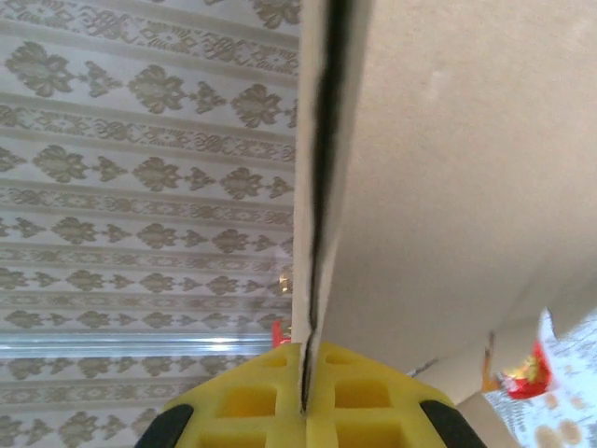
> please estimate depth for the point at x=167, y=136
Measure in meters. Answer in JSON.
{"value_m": 0.534}
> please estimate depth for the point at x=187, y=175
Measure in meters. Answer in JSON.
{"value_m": 0.589}
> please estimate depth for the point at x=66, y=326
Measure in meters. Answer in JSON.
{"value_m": 0.814}
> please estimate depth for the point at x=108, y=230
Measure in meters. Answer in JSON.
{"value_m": 0.639}
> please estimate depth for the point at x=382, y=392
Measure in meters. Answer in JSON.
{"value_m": 0.070}
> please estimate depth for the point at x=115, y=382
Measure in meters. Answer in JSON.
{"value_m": 0.817}
